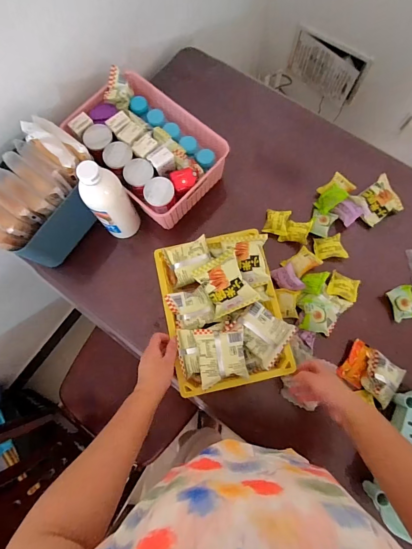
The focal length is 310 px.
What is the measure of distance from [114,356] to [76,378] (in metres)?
0.135

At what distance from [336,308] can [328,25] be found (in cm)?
115.1

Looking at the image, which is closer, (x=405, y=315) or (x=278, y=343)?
(x=278, y=343)

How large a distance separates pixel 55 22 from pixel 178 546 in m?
0.903

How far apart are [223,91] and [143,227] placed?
0.464 m

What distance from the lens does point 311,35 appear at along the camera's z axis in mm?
1207

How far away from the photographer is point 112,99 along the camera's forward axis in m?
0.720

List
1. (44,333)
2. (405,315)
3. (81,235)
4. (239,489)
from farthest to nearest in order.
1. (44,333)
2. (81,235)
3. (405,315)
4. (239,489)

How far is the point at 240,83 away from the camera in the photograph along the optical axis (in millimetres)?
868

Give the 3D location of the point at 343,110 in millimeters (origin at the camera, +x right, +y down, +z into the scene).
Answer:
(587, -700, 1337)

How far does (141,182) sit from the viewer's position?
67.1 centimetres

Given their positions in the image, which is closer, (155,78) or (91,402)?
(155,78)

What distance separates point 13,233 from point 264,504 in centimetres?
58.0

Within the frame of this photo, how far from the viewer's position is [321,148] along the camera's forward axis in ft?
2.817

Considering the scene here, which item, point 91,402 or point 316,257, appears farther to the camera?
point 91,402

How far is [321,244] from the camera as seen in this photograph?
28.37 inches

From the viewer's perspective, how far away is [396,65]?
115.4 cm

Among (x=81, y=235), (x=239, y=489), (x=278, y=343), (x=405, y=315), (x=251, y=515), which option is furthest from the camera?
(x=81, y=235)

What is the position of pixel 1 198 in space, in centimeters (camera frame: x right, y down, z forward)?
(-39.1, -14.5, 59.7)

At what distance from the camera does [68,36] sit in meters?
0.686

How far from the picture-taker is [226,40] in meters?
1.272

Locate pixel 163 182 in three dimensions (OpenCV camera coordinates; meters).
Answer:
(-0.090, -0.197, 0.668)

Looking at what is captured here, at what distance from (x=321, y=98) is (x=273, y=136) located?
65.0cm
